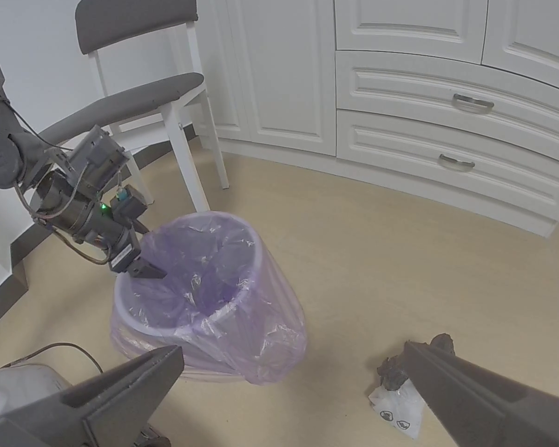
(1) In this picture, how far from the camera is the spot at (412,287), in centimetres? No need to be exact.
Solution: 51 cm
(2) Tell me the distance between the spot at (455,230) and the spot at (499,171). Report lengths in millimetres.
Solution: 221 mm
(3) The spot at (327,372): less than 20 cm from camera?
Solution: no
